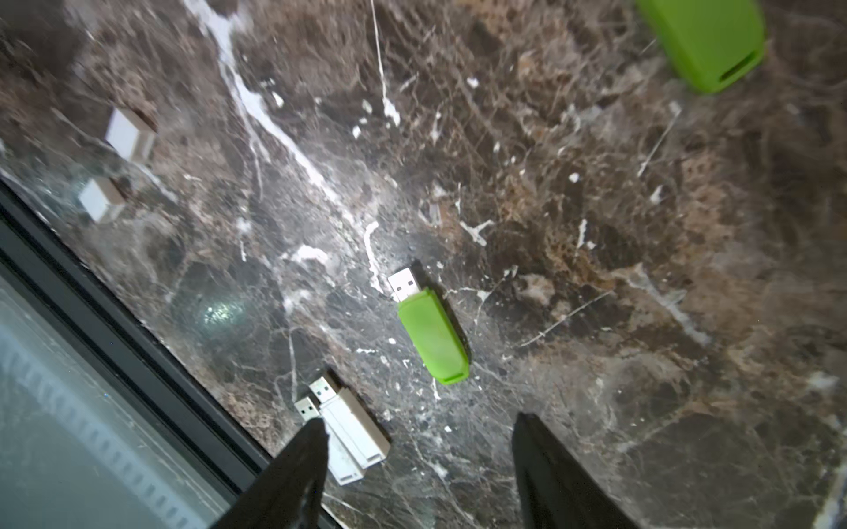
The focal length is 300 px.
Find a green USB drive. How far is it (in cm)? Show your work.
Location: (421, 313)
Edge pixels: (400, 270), (456, 382)
Apparent span = sqrt((456 - 400)^2 + (382 - 270)^2) = 125 px
True span ≈ 5.5 cm
Depth = focal length * true span / apparent span = 300 * 5.5 / 125 = 13.2 cm
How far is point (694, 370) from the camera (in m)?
0.122
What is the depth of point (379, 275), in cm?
14.2
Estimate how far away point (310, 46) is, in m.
0.123
